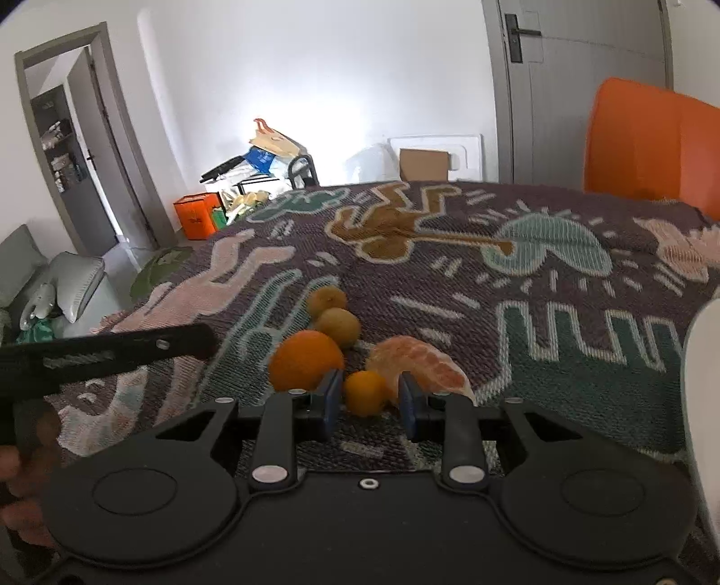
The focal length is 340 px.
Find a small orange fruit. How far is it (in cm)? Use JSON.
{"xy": [365, 391], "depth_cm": 16.7}
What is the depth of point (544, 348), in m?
0.181
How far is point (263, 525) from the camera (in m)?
0.043
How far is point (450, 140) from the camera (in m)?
1.447
